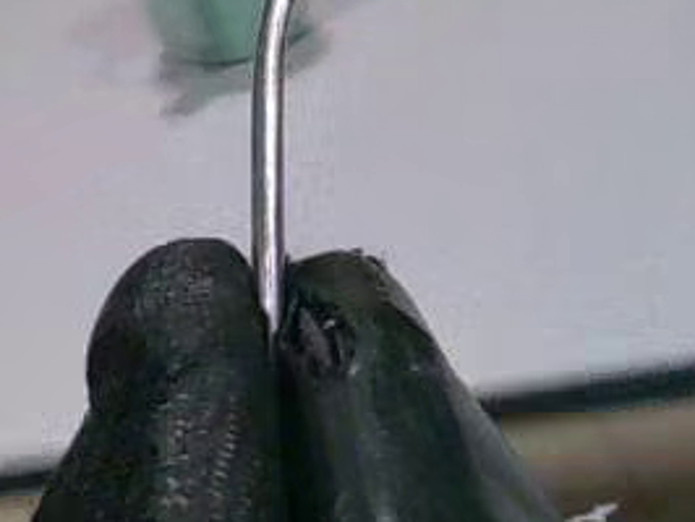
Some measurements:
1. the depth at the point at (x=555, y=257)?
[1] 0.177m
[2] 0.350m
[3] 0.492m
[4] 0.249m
2
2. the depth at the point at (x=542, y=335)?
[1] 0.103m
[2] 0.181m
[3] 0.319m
3
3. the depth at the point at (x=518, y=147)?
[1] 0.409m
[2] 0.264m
1
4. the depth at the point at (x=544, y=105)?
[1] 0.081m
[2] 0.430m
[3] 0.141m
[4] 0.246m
2
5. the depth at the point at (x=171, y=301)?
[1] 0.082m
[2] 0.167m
1
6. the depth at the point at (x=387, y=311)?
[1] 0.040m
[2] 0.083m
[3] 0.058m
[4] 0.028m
2
